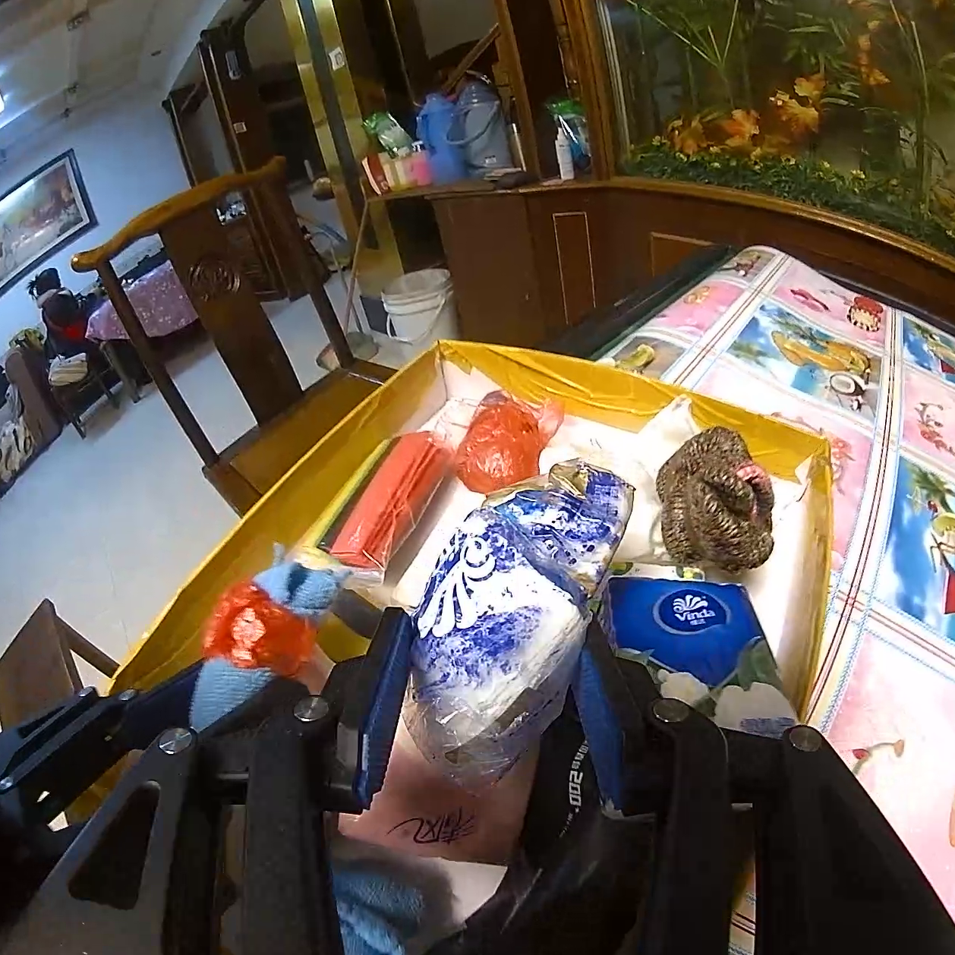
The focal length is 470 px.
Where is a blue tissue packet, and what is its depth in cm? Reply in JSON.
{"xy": [689, 628], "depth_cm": 12.1}
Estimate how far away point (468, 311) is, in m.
1.662
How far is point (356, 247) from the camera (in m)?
1.831
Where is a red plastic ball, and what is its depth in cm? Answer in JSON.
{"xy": [499, 445], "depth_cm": 21.9}
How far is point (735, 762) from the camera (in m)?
0.064
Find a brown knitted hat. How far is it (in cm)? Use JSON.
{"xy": [720, 505], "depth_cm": 13.4}
